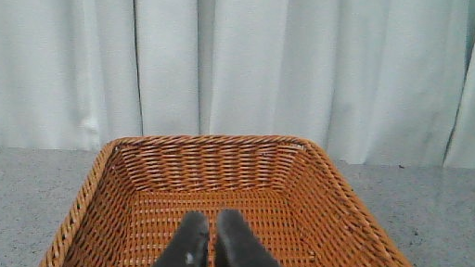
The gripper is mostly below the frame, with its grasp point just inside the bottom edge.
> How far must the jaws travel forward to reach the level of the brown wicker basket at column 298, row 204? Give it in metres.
0.323
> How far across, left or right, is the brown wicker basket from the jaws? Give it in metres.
0.095 right
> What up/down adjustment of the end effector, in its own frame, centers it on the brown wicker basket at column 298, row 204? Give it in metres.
0.163 down
